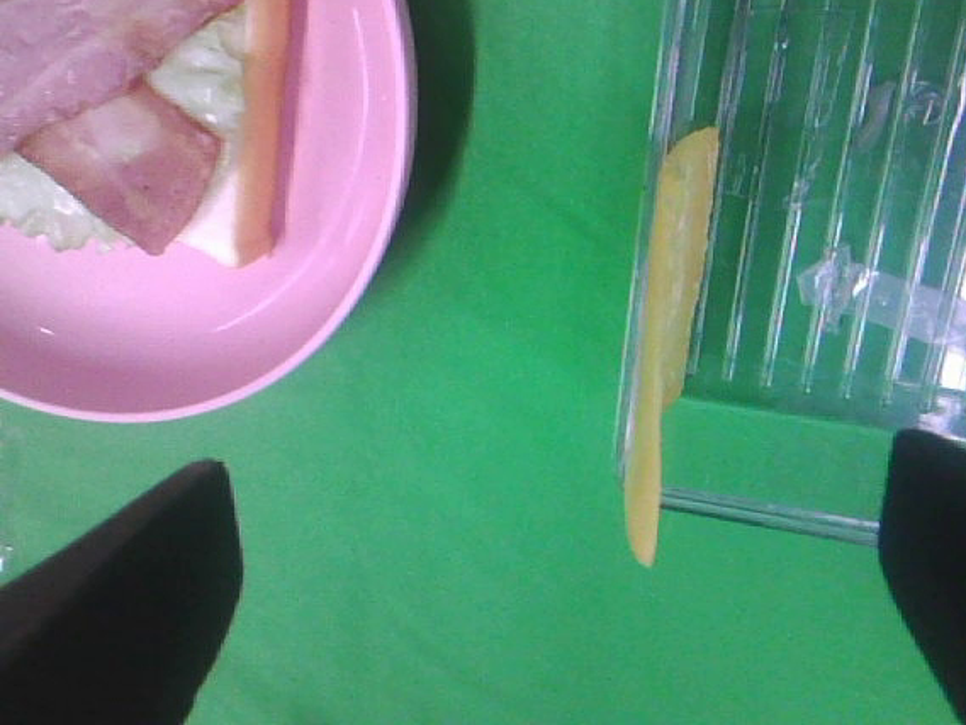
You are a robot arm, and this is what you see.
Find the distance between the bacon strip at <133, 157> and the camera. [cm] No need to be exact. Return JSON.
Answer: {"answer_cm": 23}
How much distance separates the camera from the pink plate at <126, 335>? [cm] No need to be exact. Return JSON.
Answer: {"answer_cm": 27}
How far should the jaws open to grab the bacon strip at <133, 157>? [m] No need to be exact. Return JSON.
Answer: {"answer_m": 0.04}
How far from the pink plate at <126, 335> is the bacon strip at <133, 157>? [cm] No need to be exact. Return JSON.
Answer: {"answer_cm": 7}
